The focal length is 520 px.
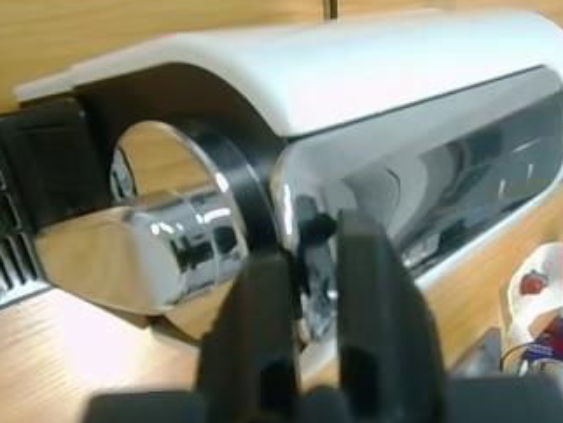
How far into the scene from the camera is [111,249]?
0.131 m

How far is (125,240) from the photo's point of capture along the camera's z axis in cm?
12.7

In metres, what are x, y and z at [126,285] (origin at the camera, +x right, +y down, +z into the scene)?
(-0.039, 0.019, 0.133)

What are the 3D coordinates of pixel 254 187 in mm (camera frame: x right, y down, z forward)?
(-6, -5, 123)

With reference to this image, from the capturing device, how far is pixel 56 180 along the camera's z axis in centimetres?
21.0

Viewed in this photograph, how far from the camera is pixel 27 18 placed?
274mm

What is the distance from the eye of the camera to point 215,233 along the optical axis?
126 mm

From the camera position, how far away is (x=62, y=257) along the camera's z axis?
0.473 ft

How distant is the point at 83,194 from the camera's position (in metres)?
0.192

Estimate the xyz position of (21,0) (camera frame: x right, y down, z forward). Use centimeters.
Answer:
(-12.7, -10.2, 27.2)

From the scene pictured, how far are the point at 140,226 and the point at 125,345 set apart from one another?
0.726ft

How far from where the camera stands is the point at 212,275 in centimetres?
12.9

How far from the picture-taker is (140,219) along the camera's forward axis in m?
0.124

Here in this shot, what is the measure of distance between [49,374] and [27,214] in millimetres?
98

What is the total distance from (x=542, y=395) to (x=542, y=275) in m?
0.804
